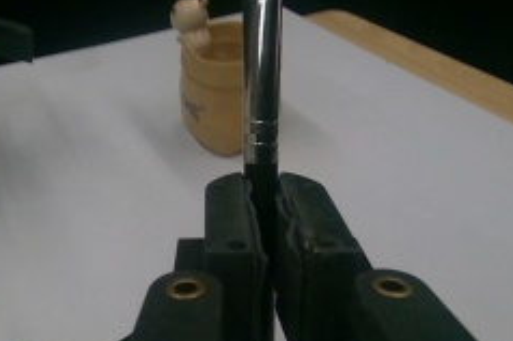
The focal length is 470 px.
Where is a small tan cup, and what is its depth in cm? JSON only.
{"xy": [210, 67], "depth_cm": 31.4}
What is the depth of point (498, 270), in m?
0.268
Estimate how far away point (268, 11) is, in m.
0.083
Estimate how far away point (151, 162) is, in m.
0.354
